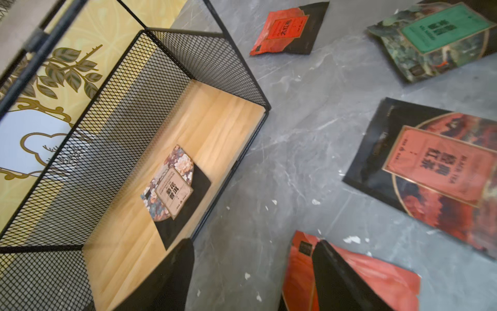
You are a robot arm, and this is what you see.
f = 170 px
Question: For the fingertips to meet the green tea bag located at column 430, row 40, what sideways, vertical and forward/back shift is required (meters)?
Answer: right: 0.155 / up: 0.100 / forward: 0.110

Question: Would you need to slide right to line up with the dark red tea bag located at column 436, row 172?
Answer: yes

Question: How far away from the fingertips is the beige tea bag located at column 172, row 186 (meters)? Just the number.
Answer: 0.143

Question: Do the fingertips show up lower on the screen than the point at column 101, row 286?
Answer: no

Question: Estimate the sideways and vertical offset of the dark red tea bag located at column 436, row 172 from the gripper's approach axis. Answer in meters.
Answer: right: 0.129 / up: 0.022

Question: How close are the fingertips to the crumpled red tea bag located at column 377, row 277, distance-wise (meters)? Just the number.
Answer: 0.091

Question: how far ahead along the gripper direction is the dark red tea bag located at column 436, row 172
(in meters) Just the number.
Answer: 0.038

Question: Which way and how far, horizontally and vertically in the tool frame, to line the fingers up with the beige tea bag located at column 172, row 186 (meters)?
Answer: left: 0.092 / down: 0.039

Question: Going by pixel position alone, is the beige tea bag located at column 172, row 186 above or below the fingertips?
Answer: above

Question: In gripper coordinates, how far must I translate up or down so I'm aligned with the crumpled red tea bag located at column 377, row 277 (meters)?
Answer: down: 0.034

